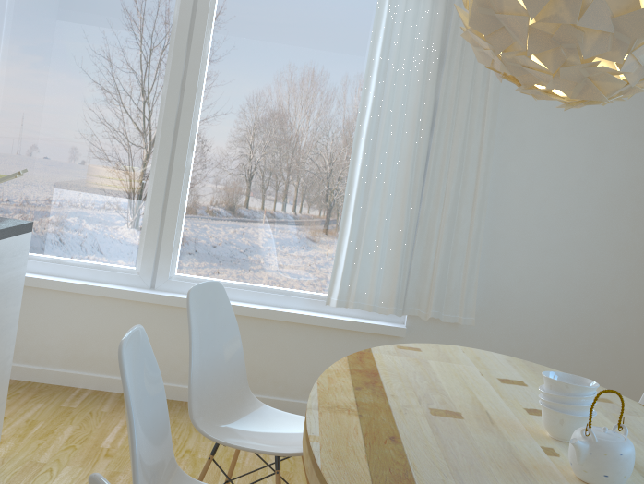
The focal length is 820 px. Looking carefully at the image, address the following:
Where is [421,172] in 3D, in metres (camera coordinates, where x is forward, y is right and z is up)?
(4.23, 0.52, 0.36)

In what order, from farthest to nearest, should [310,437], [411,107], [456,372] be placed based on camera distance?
[411,107] > [456,372] > [310,437]

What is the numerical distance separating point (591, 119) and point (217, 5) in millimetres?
2117

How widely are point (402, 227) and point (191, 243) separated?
114 centimetres

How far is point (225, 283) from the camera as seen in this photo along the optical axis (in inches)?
176

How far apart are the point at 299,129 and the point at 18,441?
2.00 meters

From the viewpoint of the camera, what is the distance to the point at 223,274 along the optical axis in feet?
14.7

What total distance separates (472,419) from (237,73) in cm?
267

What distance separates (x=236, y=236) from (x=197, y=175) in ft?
1.29

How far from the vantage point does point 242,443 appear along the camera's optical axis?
260 cm

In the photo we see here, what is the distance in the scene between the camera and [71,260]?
14.6ft

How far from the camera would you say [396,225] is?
4.25 m

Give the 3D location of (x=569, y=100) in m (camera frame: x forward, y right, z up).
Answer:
(2.10, 0.65, 0.37)

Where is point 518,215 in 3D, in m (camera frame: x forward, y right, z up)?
(4.37, 1.06, 0.14)

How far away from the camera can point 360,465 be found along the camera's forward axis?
1808 millimetres

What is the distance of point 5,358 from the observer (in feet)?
10.7

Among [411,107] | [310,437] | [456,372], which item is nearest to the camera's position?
[310,437]

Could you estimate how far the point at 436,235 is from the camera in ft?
14.1

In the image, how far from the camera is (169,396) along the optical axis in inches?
174

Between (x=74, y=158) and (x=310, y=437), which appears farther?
(x=74, y=158)

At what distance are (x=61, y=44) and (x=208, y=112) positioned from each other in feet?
2.80

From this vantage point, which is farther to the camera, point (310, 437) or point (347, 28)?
point (347, 28)
